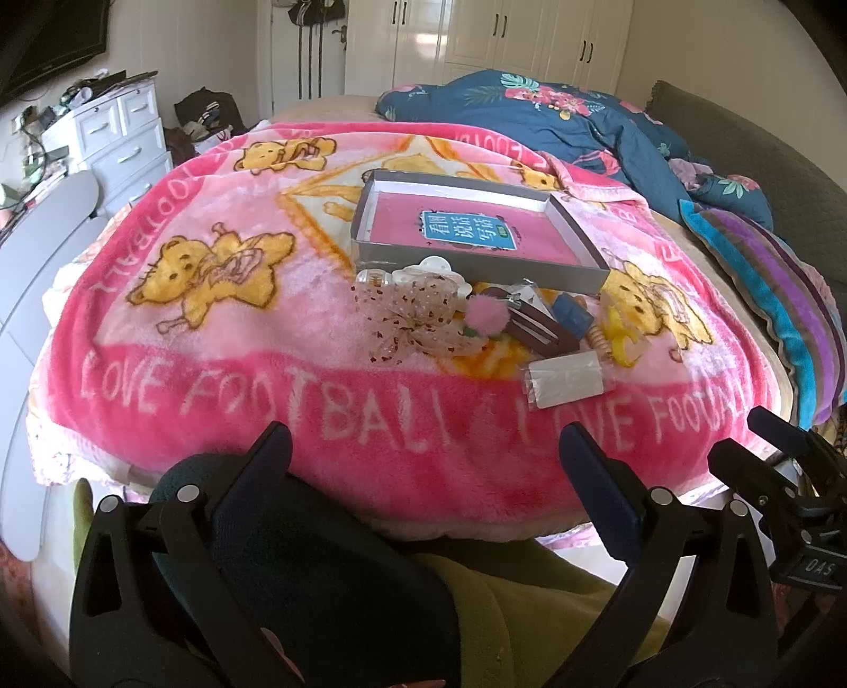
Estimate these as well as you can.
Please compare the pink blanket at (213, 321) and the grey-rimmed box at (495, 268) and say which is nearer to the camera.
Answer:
The pink blanket
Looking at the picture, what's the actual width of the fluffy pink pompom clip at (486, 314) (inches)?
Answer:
1.6 inches
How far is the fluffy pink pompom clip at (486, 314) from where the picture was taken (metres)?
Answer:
0.275 metres
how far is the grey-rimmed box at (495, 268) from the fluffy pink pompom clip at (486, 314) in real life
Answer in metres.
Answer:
0.085 metres
